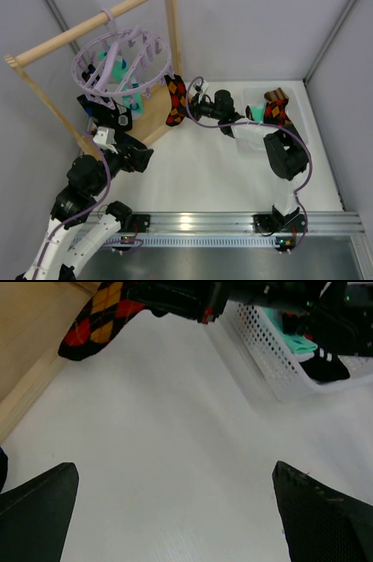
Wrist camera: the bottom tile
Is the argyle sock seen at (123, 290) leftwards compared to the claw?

Yes

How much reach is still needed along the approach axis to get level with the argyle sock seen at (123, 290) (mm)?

272

